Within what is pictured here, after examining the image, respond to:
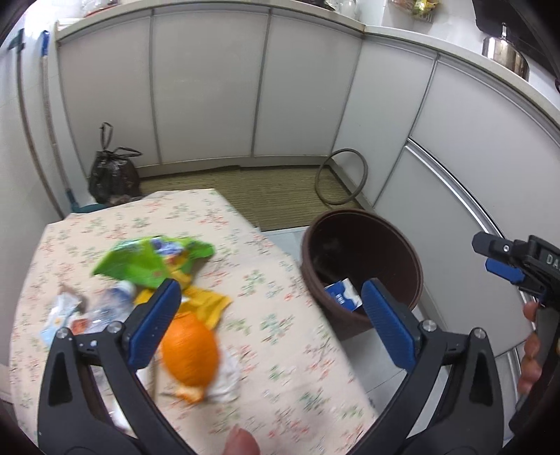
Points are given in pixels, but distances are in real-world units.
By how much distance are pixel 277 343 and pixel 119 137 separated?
88.0cm

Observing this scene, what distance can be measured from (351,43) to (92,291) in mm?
1115

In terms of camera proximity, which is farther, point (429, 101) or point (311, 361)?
point (429, 101)

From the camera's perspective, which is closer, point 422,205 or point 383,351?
point 383,351

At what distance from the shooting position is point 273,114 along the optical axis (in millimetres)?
807

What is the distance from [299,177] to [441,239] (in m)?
0.69

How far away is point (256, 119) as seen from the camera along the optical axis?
2.635 ft

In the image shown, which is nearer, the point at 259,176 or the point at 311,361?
the point at 311,361

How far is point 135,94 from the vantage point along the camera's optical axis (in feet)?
1.85

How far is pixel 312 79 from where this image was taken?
71.9cm

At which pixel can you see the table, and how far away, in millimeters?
(280, 350), 261 millimeters

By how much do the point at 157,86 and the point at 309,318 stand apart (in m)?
0.82

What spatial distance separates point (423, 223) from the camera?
21.91 inches

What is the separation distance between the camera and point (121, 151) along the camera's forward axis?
0.61m

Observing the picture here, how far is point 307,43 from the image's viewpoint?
23.53 inches

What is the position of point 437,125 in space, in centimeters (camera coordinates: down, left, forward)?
(-27.6, -48.8, 43.8)

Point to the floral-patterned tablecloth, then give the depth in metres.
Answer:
(266, 298), 0.317 metres

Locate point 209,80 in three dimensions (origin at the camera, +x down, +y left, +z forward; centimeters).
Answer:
(-49.7, 21.6, 62.9)

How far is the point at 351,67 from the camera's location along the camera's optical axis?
0.70 m
